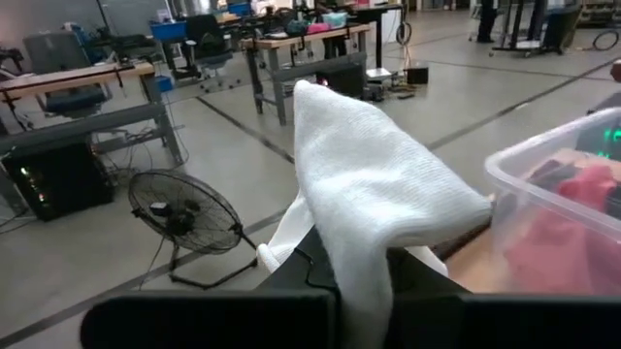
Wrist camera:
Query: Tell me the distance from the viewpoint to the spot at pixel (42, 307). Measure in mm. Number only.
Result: 1488
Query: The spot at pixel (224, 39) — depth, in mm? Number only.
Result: 4715
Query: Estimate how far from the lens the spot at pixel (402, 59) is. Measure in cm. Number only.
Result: 462.5
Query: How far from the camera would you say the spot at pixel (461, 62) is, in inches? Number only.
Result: 186.5
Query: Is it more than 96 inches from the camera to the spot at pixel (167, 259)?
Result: nope
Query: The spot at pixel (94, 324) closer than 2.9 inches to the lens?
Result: yep
